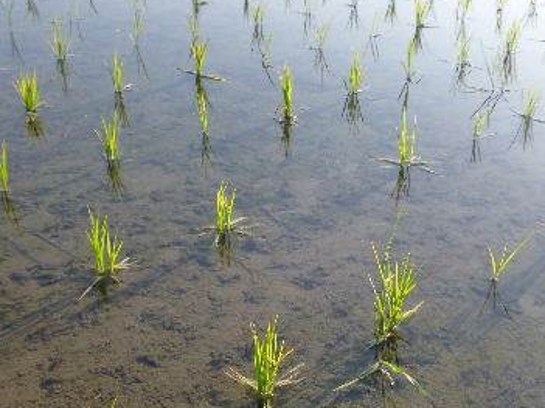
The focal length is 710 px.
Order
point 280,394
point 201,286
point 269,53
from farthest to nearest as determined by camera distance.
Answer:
point 269,53, point 201,286, point 280,394

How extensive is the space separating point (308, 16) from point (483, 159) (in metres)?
2.68

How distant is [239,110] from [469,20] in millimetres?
2620

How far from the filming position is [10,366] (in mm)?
2575

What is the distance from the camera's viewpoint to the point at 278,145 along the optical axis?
4.19 meters

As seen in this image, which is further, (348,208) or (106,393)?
(348,208)

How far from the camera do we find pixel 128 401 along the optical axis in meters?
2.44

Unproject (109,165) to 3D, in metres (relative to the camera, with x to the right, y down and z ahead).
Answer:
(-0.87, -0.20, 3.91)

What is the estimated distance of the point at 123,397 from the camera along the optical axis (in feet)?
8.05

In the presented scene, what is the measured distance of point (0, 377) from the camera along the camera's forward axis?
2.53 m

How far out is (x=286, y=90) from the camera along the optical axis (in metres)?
4.30

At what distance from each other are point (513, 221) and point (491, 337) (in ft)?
3.09

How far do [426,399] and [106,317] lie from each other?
129 centimetres

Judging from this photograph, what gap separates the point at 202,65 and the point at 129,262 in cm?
231

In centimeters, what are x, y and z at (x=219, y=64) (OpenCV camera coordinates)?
(-37, -100, 524)

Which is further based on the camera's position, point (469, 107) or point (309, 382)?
point (469, 107)

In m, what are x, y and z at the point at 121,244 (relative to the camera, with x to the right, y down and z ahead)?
(-0.66, 0.18, 3.16)

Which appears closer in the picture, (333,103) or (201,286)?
(201,286)

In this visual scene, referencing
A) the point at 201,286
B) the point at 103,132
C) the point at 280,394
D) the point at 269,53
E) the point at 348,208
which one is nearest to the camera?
the point at 280,394

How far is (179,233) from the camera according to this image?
11.1ft

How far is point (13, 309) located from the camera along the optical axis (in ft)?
9.35

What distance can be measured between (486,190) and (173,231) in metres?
1.67

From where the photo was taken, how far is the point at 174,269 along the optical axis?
3121 mm
